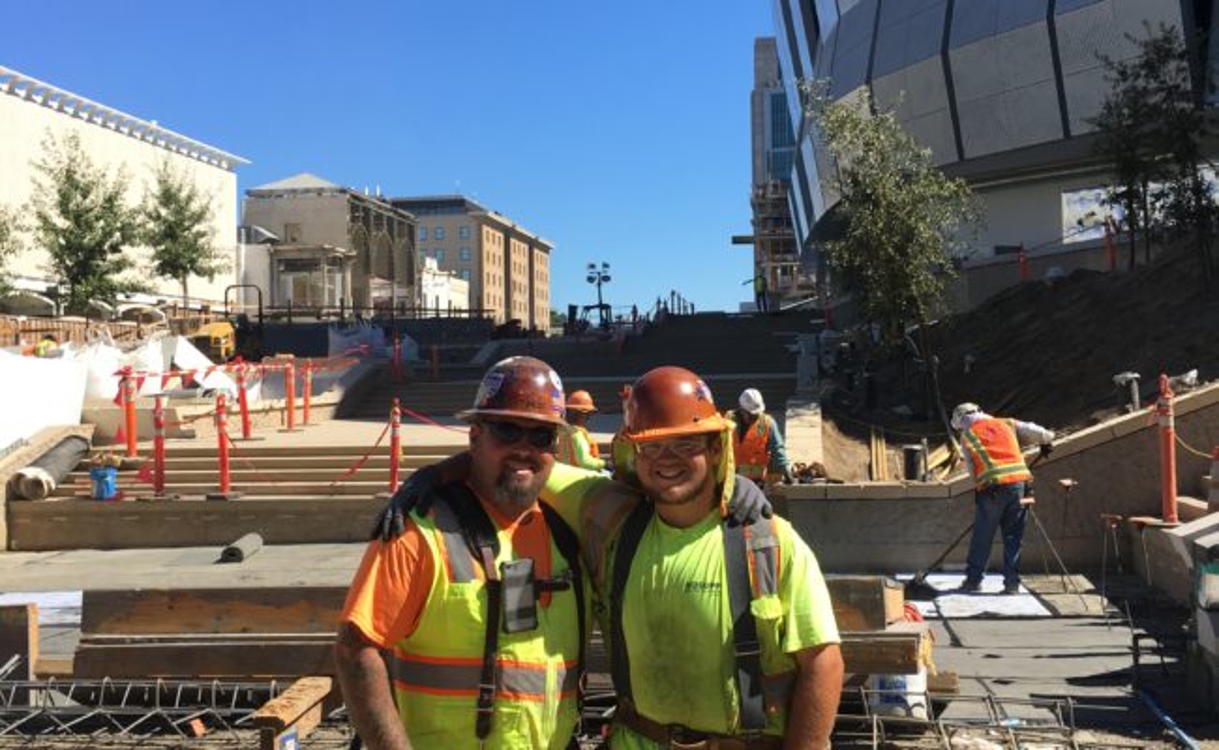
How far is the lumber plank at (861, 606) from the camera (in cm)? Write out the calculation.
Endpoints: (831, 602), (905, 602)
Physical span ≈ 33.7 cm
Span in the image = 905 − 831 = 74 px
Focal length ≈ 1080 px
Distance = focal length × physical span / span in the image = 1080 × 33.7 / 74 = 491.8 cm
